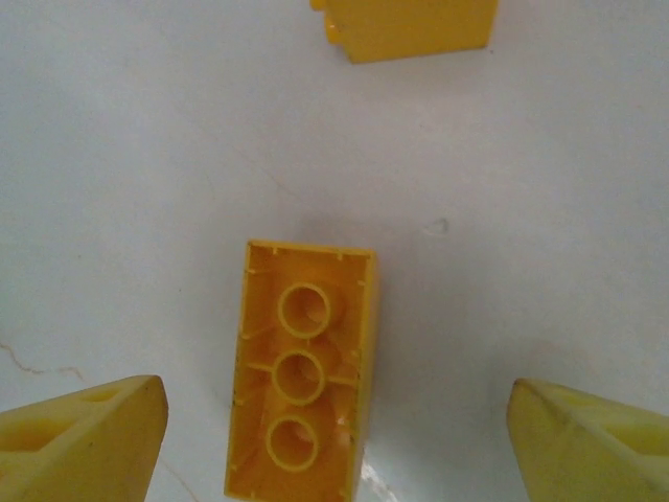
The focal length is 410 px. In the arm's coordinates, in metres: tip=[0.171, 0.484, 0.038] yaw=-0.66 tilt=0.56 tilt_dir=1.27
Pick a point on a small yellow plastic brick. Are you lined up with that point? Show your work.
Small yellow plastic brick: at (309, 297)
Going straight down, the gripper lands at: (339, 396)
Offset right in the picture ≈ -0.009 m
Offset up in the picture ≈ 0.022 m
Picture right, in the arm's axes = (cos(yaw), sin(yaw)) = (cos(-0.66), sin(-0.66)) = (0.790, -0.613)
Picture up, in the arm's axes = (-sin(yaw), cos(yaw)) = (0.613, 0.790)
Move = offset right × picture right + offset up × picture up = -0.009 × (0.790, -0.613) + 0.022 × (0.613, 0.790) = (0.006, 0.023) m
New position = tip + move = (0.171, 0.484) + (0.006, 0.023) = (0.177, 0.507) m
Distance to move = √(0.006² + 0.023²) = 0.024 m
Lined up (within 0.02 m)? 0.024 ≥ 0.02, so no
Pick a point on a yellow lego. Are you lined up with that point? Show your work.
Yellow lego: at (374, 30)
Going straight down, the gripper lands at: (339, 396)
Offset right in the picture ≈ 0.008 m
Offset up in the picture ≈ 0.089 m
Picture right, in the arm's axes = (cos(yaw), sin(yaw)) = (cos(-0.66), sin(-0.66)) = (0.790, -0.613)
Picture up, in the arm's axes = (-sin(yaw), cos(yaw)) = (0.613, 0.790)
Move = offset right × picture right + offset up × picture up = 0.008 × (0.790, -0.613) + 0.089 × (0.613, 0.790) = (0.061, 0.065) m
New position = tip + move = (0.171, 0.484) + (0.061, 0.065) = (0.232, 0.549) m
Distance to move = √(0.061² + 0.065²) = 0.089 m
Lined up (within 0.02 m)? 0.089 ≥ 0.02, so no
